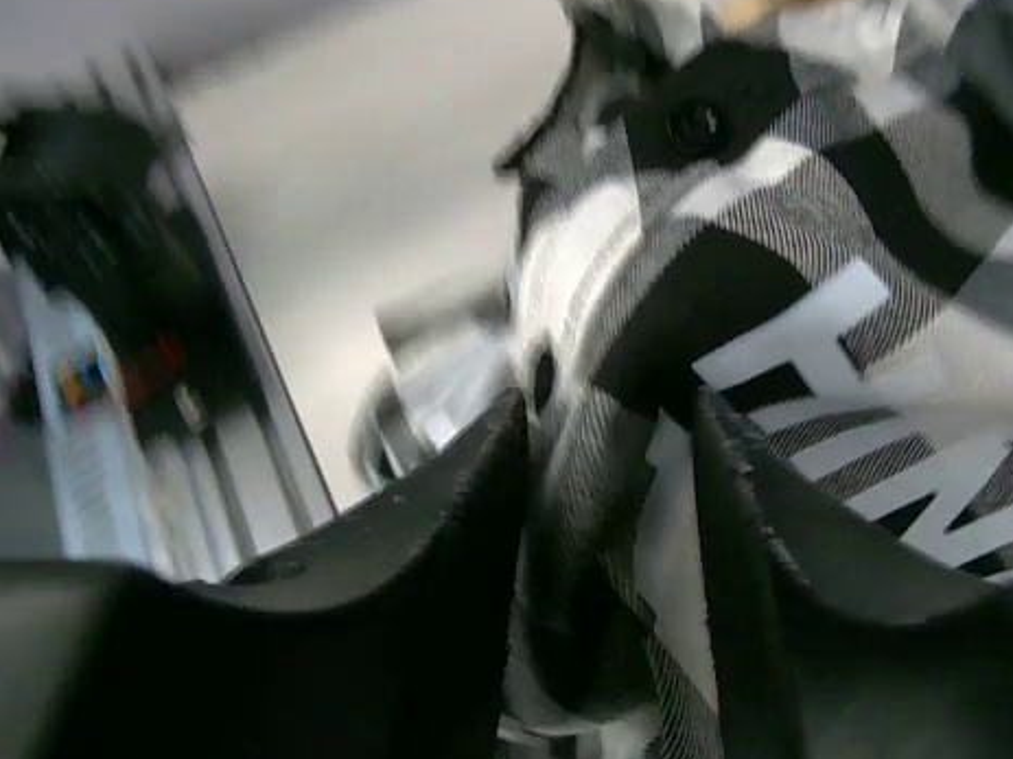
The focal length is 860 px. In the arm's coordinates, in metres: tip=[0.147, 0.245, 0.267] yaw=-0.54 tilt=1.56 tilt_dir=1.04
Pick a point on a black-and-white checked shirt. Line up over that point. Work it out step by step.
Black-and-white checked shirt: at (915, 305)
Where the gripper would land: (606, 405)
Error right in the picture ~ 0.055 m
Error up in the picture ~ 0.012 m
Picture right, in the arm's axes = (cos(yaw), sin(yaw)) = (cos(-0.54), sin(-0.54)) = (0.858, -0.514)
Picture up, in the arm's axes = (-sin(yaw), cos(yaw)) = (0.514, 0.858)
Move = error right * picture right + error up * picture up = 0.055 * (0.858, -0.514) + 0.012 * (0.514, 0.858) = (0.053, -0.018) m
New position = tip + move = (0.147, 0.245) + (0.053, -0.018) = (0.200, 0.227) m
Distance to move = sqrt(0.053**2 + (-0.018)**2) = 0.056 m
Lined up before moving (within 0.02 m)? 0.056 >= 0.02, so no
